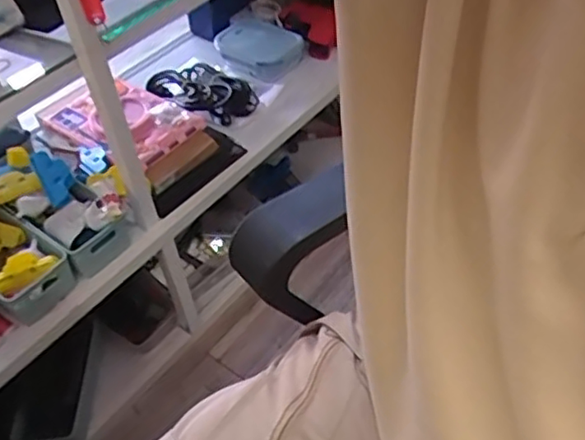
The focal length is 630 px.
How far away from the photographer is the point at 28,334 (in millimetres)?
890

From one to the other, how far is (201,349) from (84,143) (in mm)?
440

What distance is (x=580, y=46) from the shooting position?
0.184 meters

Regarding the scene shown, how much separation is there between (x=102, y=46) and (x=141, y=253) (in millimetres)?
334

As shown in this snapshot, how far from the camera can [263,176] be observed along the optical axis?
4.448 feet

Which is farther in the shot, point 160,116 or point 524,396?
point 160,116

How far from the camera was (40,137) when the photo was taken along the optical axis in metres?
1.159

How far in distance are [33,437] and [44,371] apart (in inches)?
4.13

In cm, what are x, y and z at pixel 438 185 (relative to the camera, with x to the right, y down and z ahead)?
(5.5, -1.3, 23.6)

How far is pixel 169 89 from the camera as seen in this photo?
1231 mm

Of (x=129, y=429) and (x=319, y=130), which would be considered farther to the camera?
(x=319, y=130)

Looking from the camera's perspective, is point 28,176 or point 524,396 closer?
point 524,396

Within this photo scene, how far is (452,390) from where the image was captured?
0.941 feet

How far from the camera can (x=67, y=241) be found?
37.08 inches

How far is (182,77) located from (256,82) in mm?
150

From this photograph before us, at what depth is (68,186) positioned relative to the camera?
0.980 meters

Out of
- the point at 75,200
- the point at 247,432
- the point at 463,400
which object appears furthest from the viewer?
the point at 75,200

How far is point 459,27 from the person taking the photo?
0.207 meters

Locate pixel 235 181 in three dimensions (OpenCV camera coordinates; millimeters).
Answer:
(-101, -68, 1124)

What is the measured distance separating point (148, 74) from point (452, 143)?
1.250m

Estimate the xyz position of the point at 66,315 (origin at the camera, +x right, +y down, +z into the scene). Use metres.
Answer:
(-0.326, 0.137, 0.915)

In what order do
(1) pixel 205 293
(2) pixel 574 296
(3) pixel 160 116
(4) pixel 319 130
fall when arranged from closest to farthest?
1. (2) pixel 574 296
2. (3) pixel 160 116
3. (1) pixel 205 293
4. (4) pixel 319 130

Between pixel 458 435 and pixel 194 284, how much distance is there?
0.945 m
